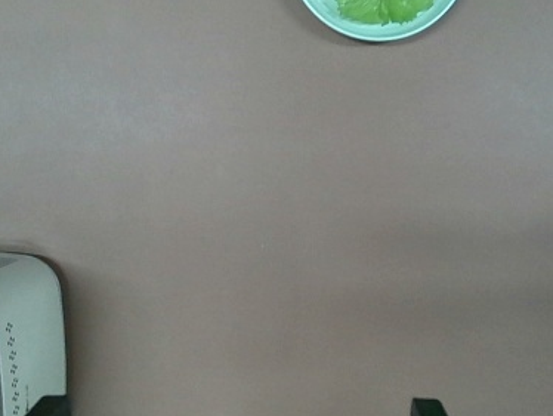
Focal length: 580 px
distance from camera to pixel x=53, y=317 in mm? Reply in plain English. In this image, the depth of pixel x=53, y=317 is roughly 620 mm.
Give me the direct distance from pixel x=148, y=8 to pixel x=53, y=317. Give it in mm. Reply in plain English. The estimated distance from pixel x=53, y=317 to pixel x=148, y=8 is 355 mm.
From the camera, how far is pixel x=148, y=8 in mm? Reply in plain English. From where the picture was taken, pixel x=148, y=8 is about 637 mm away.
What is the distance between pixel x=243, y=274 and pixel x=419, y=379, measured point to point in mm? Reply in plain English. A string stretched from pixel x=243, y=274 to pixel x=419, y=379 would measure 245 mm.
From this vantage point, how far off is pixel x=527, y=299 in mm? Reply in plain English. The z-distance from the camera to pixel x=527, y=299 is 670 mm.
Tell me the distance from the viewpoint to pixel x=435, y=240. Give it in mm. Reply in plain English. From where the picture was taken, pixel x=435, y=240 is about 663 mm away.
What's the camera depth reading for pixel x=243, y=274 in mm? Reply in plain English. The photo places pixel x=243, y=274 at a depth of 664 mm.
